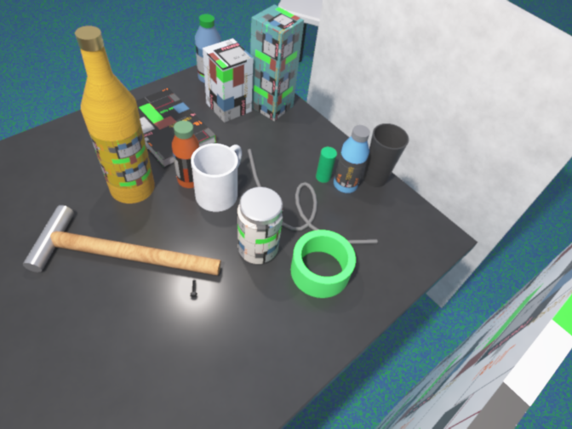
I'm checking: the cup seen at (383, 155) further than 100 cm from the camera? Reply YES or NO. NO
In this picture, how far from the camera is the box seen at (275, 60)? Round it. 84 cm.
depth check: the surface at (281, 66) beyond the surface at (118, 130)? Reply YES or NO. YES
